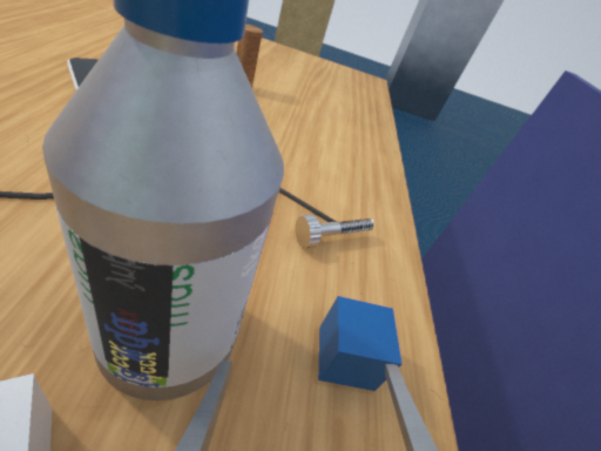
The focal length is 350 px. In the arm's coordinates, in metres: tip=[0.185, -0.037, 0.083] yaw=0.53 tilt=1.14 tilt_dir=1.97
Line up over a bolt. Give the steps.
Bolt: pixel (312, 230)
Spot straight below the gripper: (284, 403)
Offset right in the picture ~ 0.008 m
Offset up in the picture ~ 0.107 m
Picture right, in the arm's axes = (cos(yaw), sin(yaw)) = (cos(0.53), sin(0.53)) = (0.863, 0.506)
Picture up, in the arm's axes = (-sin(yaw), cos(yaw)) = (-0.506, 0.863)
Move = offset right * picture right + offset up * picture up = 0.008 * (0.863, 0.506) + 0.107 * (-0.506, 0.863) = (-0.047, 0.096) m
Target = tip + move = (0.185, -0.037) + (-0.047, 0.096) = (0.138, 0.059) m
Distance to move = sqrt((-0.047)**2 + 0.096**2) = 0.107 m
Lined up before moving (within 0.02 m)? 0.107 >= 0.02, so no
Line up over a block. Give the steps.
Block: pixel (357, 344)
Spot straight below the gripper: (284, 403)
Offset right in the picture ~ 0.027 m
Offset up in the picture ~ 0.019 m
Picture right, in the arm's axes = (cos(yaw), sin(yaw)) = (cos(0.53), sin(0.53)) = (0.863, 0.506)
Picture up, in the arm's axes = (-sin(yaw), cos(yaw)) = (-0.506, 0.863)
Move = offset right * picture right + offset up * picture up = 0.027 * (0.863, 0.506) + 0.019 * (-0.506, 0.863) = (0.014, 0.030) m
Target = tip + move = (0.185, -0.037) + (0.014, 0.030) = (0.199, -0.007) m
Distance to move = sqrt(0.014**2 + 0.030**2) = 0.033 m
Lined up before moving (within 0.02 m)? 0.033 >= 0.02, so no
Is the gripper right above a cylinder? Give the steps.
Cylinder: pixel (249, 51)
Spot straight below the gripper: (284, 403)
Offset right in the picture ~ -0.074 m
Offset up in the picture ~ 0.347 m
Picture right, in the arm's axes = (cos(yaw), sin(yaw)) = (cos(0.53), sin(0.53)) = (0.863, 0.506)
Picture up, in the arm's axes = (-sin(yaw), cos(yaw)) = (-0.506, 0.863)
Move = offset right * picture right + offset up * picture up = -0.074 * (0.863, 0.506) + 0.347 * (-0.506, 0.863) = (-0.239, 0.262) m
Target = tip + move = (0.185, -0.037) + (-0.239, 0.262) = (-0.054, 0.225) m
Distance to move = sqrt((-0.239)**2 + 0.262**2) = 0.355 m
Lined up (within 0.02 m)? 0.355 >= 0.02, so no
